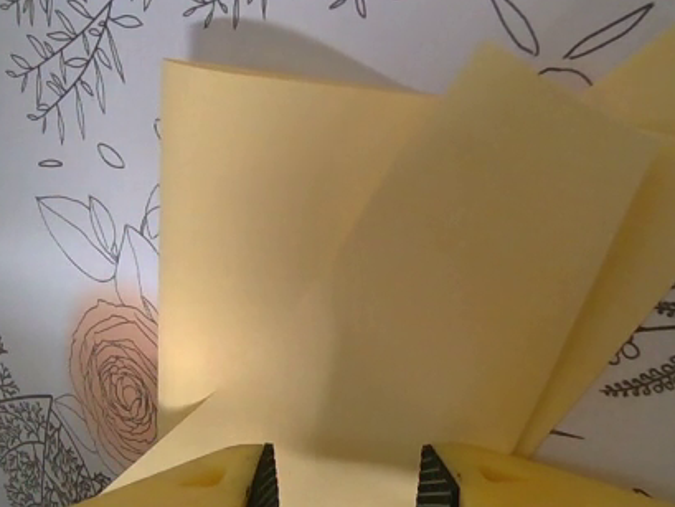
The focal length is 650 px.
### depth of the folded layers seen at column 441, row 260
Around 8.5 cm.

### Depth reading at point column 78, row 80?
Around 11.8 cm.

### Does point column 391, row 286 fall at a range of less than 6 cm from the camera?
No.

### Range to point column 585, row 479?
Around 7.7 cm.

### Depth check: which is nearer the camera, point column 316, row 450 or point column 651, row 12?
Point column 651, row 12.

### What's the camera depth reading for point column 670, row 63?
Around 6.6 cm.

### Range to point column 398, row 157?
Around 8.5 cm.

